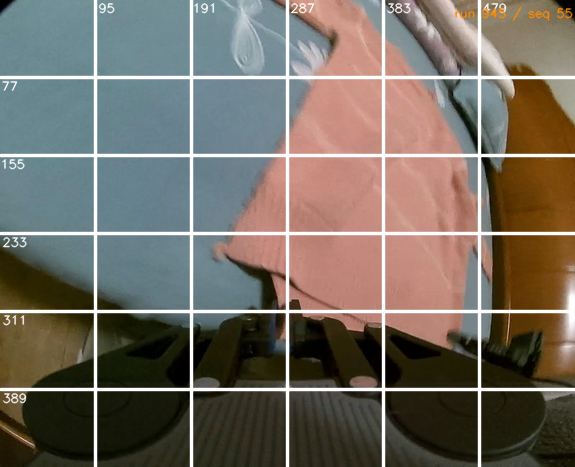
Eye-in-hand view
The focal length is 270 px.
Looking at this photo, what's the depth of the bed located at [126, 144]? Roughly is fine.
12 centimeters
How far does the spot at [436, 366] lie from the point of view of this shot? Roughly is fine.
6 centimeters
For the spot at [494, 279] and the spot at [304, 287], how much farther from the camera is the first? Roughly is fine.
56 centimeters
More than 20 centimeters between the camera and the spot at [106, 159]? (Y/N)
N
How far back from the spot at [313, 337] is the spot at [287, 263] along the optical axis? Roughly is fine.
7 centimeters
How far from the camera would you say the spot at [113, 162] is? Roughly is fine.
11 centimeters
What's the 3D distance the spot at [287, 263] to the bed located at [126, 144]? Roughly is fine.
12 centimeters
